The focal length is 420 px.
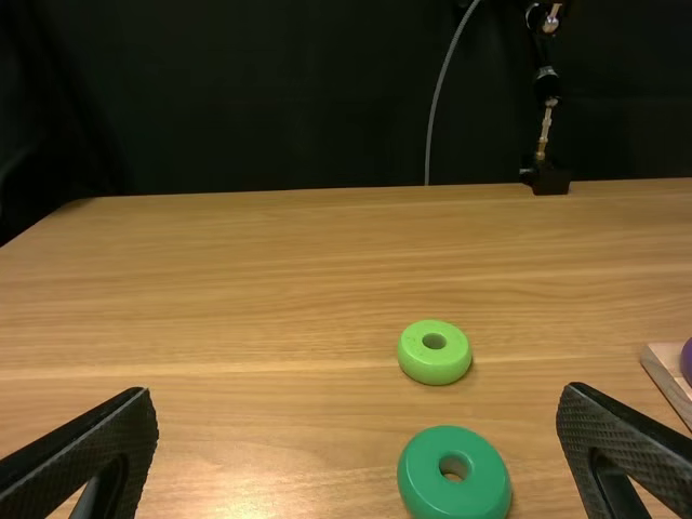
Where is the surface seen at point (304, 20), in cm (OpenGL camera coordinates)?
(-6.6, 34.6, -61.1)

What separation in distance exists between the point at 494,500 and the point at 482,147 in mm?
593

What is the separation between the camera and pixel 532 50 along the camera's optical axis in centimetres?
58.2

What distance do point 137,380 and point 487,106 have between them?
1.987 ft

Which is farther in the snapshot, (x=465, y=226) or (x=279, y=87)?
(x=279, y=87)

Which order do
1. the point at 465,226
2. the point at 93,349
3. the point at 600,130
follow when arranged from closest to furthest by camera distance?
the point at 93,349
the point at 465,226
the point at 600,130

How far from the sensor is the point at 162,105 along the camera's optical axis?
2.189 ft

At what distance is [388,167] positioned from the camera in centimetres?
71.8

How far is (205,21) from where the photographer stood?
609 millimetres

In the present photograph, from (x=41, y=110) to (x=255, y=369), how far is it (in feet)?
1.823

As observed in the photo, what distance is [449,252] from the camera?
0.445 m

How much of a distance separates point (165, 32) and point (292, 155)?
9.99 inches

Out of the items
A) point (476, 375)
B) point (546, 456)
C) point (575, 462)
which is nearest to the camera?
point (575, 462)

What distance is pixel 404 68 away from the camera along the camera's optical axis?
2.102ft

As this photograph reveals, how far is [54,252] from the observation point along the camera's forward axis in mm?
473

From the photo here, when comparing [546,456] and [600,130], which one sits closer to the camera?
[546,456]

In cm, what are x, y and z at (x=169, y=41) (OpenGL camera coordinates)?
(-26.8, 32.1, -62.2)

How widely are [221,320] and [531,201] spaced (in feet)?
1.367

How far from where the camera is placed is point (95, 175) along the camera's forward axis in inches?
27.79

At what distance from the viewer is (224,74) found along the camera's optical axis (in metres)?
0.645

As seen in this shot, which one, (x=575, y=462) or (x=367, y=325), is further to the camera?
(x=367, y=325)

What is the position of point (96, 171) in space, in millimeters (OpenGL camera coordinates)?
(-428, 146, -709)

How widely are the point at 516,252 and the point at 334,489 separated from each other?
0.308m
